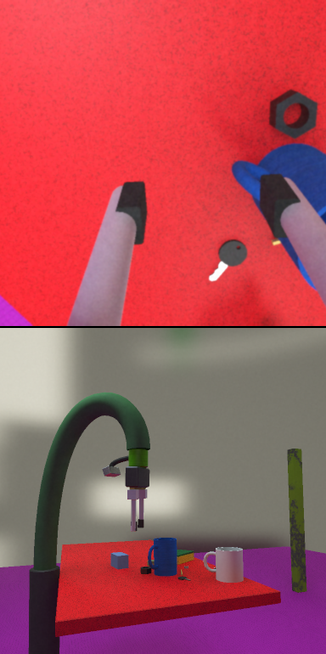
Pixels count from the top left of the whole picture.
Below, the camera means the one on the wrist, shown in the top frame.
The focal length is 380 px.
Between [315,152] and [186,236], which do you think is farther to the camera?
[186,236]

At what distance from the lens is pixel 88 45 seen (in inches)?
11.19

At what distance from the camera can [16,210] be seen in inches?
12.71

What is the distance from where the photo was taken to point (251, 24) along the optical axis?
0.931 feet

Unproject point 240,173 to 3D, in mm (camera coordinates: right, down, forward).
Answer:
(51, 7, 248)

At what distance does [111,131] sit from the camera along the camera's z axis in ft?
1.001

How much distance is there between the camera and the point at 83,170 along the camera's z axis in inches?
12.37

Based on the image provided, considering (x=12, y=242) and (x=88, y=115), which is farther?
(x=12, y=242)

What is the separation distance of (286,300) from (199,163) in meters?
0.166

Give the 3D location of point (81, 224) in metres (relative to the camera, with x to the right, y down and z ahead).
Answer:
(-0.071, 0.054, 0.329)

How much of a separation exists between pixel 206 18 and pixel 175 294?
24.5 centimetres

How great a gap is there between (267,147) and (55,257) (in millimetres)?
210

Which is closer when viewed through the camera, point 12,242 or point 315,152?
point 315,152

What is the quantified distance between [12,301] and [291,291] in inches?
10.37

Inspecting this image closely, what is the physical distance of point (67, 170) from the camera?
1.029 ft

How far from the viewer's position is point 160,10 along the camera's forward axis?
27.9 cm

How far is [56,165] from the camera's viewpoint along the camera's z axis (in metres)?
0.312
